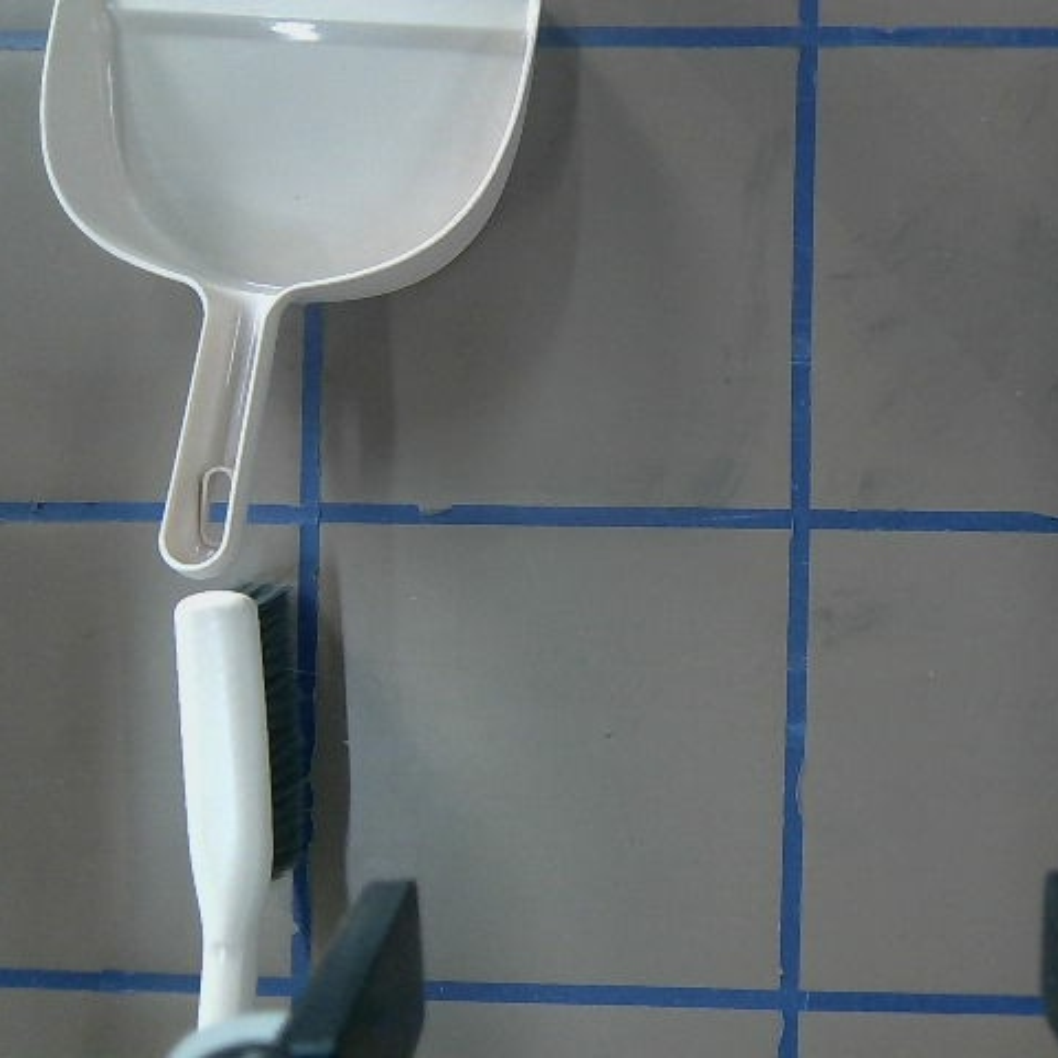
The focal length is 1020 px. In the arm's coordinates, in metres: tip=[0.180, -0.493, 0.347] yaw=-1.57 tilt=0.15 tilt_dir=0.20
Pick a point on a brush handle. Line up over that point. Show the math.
Brush handle: pixel (217, 622)
Spot straight below the gripper: (700, 685)
Offset right in the image ≈ -0.215 m
Offset up in the image ≈ 0.037 m
Image right, in the arm's axes = (cos(yaw), sin(yaw)) = (cos(-1.57), sin(-1.57)) = (0.001, -1.000)
Image up, in the arm's axes = (-sin(yaw), cos(yaw)) = (1.000, 0.001)
Move = offset right × image right + offset up × image up = -0.215 × (0.001, -1.000) + 0.037 × (1.000, 0.001) = (0.037, 0.215) m
Target = tip + move = (0.180, -0.493) + (0.037, 0.215) = (0.217, -0.278) m
Distance to move = √(0.037² + 0.215²) = 0.218 m
Already lined up (within 0.02 m)? 0.218 ≥ 0.02, so no
